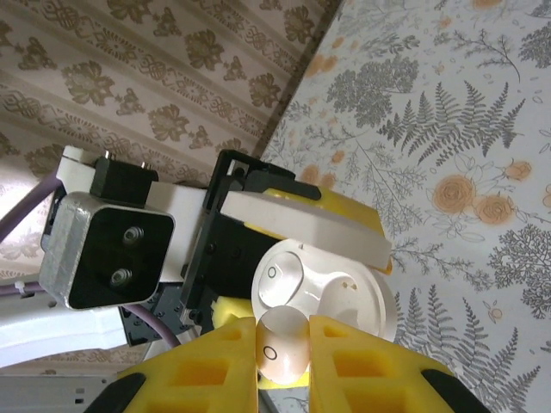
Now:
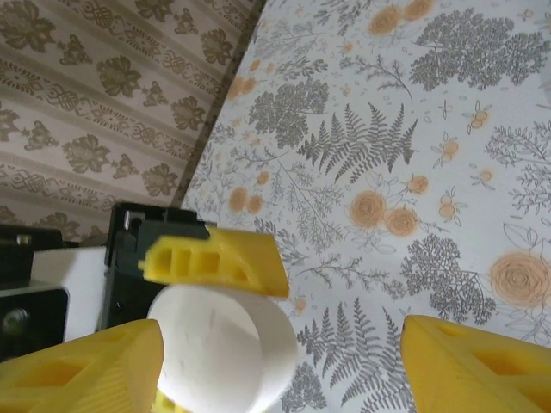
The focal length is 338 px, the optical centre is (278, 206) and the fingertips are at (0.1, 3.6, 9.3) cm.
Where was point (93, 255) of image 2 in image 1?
[193, 196]
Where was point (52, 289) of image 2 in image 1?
[164, 215]
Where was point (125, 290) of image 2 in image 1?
[219, 233]
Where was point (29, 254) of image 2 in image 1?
[149, 181]
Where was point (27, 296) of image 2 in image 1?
[145, 216]
